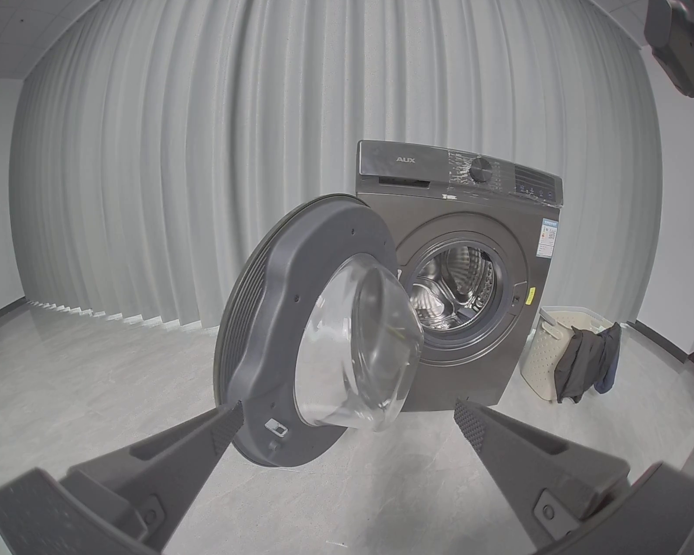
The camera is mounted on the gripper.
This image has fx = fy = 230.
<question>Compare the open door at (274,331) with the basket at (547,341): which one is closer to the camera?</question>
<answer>The open door</answer>
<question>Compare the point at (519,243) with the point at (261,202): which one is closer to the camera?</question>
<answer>The point at (519,243)</answer>
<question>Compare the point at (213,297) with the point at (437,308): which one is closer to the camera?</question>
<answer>The point at (437,308)</answer>
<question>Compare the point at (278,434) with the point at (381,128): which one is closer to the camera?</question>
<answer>The point at (278,434)</answer>
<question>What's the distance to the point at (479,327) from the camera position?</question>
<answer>61.7 centimetres</answer>
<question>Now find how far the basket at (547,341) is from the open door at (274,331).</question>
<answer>106.3 centimetres</answer>
